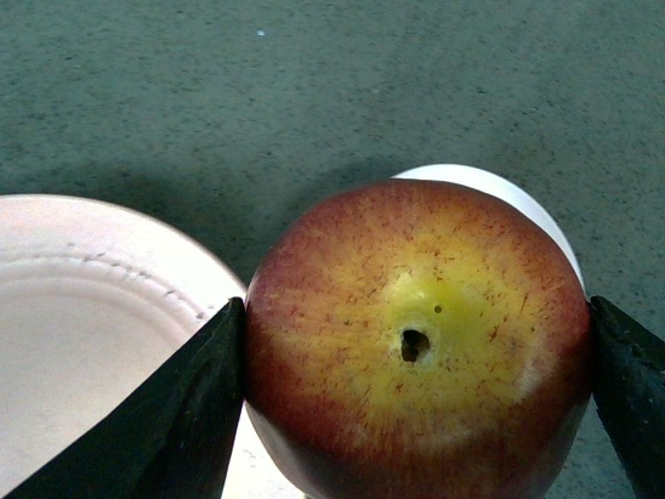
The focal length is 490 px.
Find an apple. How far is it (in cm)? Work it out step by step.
Position in the image: (420, 346)
Edge pixels: (246, 339), (589, 339)
Size in the image = 589 - 246 = 343 px
Actual size ~ 6.6 cm
Depth = focal length * actual size / size in the image = 490 * 6.6 / 343 = 9.4 cm
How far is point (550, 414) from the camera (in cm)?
8.4
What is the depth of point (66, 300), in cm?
21.9
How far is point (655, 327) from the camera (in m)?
0.274
